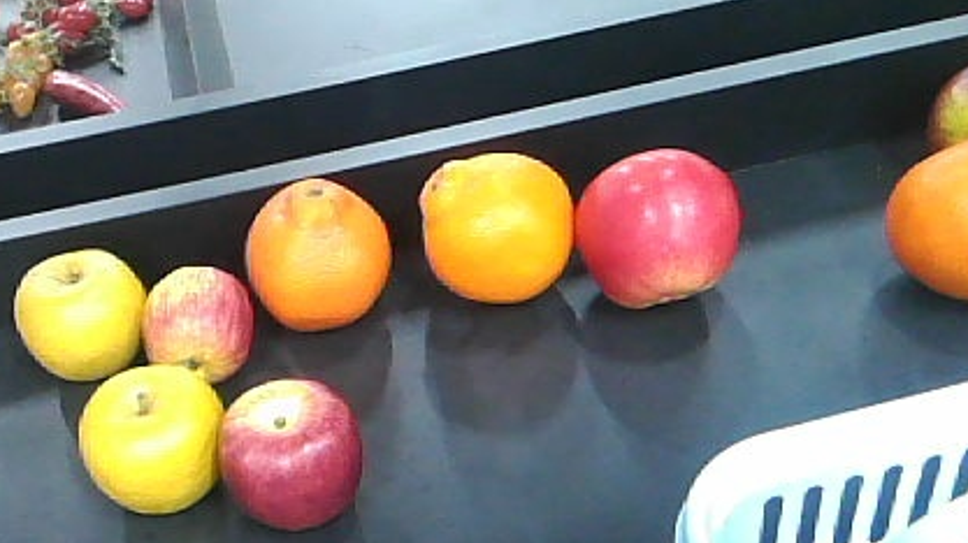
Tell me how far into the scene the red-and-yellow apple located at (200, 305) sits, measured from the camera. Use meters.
Relative to the camera, the red-and-yellow apple located at (200, 305) sits at a depth of 0.678 m.
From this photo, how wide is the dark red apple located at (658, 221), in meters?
A grasp on the dark red apple located at (658, 221) requires a jaw opening of about 0.093 m.
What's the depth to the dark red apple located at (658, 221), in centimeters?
The camera is separated from the dark red apple located at (658, 221) by 65.2 cm.
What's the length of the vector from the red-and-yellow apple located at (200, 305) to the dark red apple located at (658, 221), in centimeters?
The dark red apple located at (658, 221) lies at a distance from the red-and-yellow apple located at (200, 305) of about 26.7 cm.
